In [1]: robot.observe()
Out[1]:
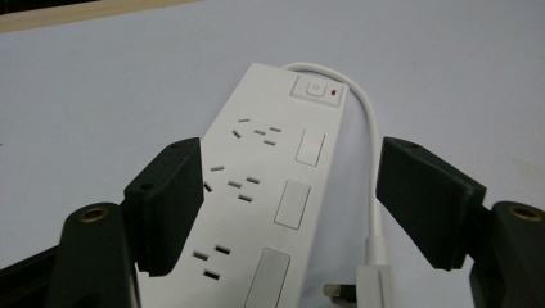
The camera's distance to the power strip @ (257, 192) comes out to 16.2 cm.
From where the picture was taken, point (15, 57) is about 26.7 cm away.
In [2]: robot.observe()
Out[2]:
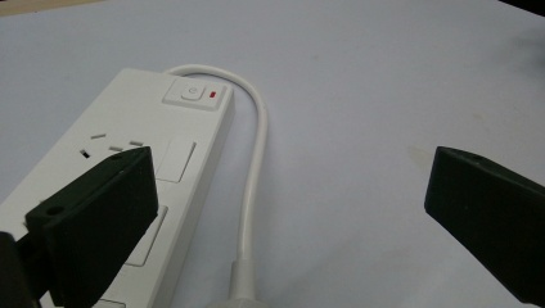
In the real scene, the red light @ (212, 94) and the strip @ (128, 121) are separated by 5.6 cm, point to point.
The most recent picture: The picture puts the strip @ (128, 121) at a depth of 17.4 cm.
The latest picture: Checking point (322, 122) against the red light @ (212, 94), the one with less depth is the red light @ (212, 94).
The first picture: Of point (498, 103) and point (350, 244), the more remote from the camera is point (498, 103).
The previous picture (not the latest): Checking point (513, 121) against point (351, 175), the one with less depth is point (351, 175).
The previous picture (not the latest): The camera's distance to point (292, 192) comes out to 16.3 cm.
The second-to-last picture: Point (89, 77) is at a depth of 25.5 cm.
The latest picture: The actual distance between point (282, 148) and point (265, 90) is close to 6.7 cm.
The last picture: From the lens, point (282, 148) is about 20.3 cm away.
